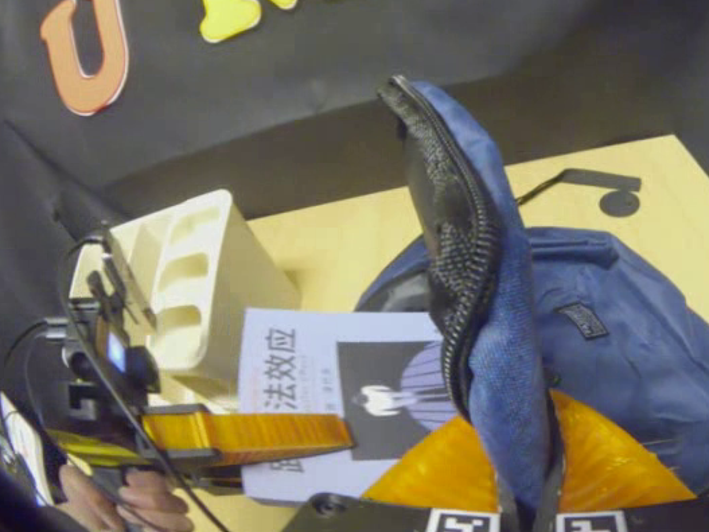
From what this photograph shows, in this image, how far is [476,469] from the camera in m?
0.10

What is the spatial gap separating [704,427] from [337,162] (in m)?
0.65

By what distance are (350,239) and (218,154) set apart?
0.30 meters

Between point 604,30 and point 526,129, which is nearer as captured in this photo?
point 604,30

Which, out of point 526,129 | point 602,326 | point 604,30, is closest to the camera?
point 602,326

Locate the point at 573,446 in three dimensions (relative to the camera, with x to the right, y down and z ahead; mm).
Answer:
(52, 55, 97)

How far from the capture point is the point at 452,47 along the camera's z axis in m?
0.53

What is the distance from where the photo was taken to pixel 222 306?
0.45m

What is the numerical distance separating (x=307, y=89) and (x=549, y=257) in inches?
17.84

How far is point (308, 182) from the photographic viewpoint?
759mm

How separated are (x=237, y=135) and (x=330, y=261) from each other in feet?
0.96

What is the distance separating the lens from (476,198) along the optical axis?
3.70 inches

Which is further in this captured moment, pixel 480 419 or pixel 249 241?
pixel 249 241

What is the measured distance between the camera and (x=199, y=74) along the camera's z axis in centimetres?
65.8

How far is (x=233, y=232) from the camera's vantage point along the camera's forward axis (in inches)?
19.91

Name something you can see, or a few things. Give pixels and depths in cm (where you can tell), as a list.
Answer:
- blue schoolbag (639, 357): 31.5 cm
- book (343, 384)
- bookshelf (194, 276): 50.2 cm

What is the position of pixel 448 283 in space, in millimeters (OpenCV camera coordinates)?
(21, 4, 96)

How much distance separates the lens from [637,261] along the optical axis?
389 millimetres
